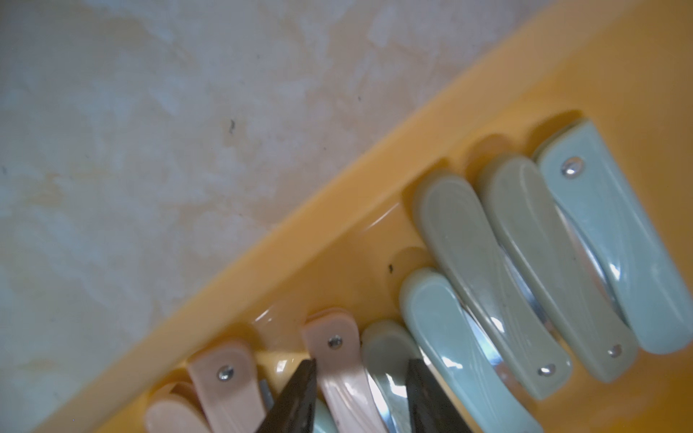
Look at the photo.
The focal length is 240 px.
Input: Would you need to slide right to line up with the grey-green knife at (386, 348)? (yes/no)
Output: yes
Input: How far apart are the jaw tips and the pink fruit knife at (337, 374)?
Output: approximately 0.007 meters
